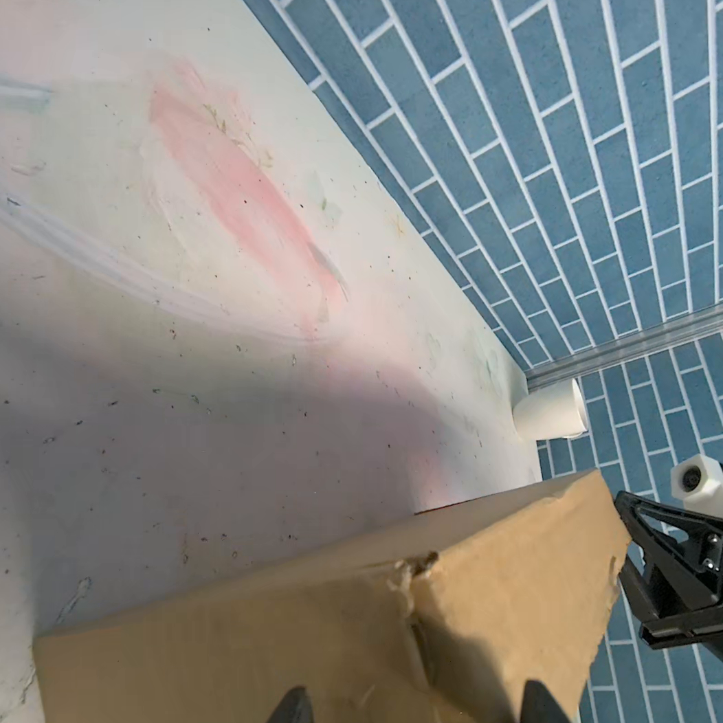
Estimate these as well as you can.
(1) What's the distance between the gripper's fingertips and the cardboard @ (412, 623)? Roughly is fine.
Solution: 2 cm from the fingertips.
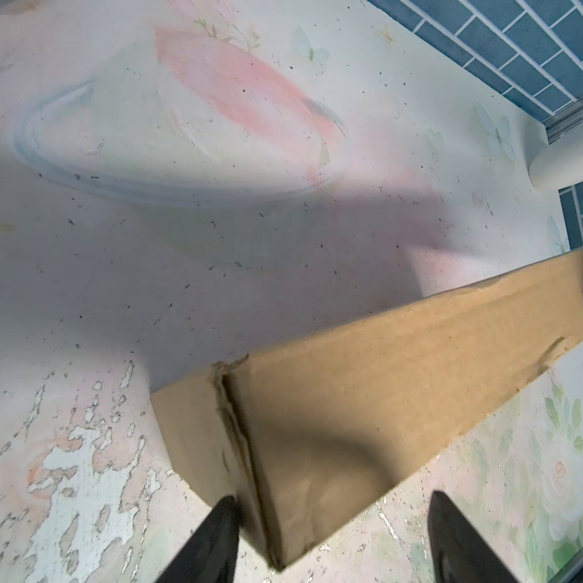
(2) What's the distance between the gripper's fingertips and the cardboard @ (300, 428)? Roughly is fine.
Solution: 2 cm from the fingertips.
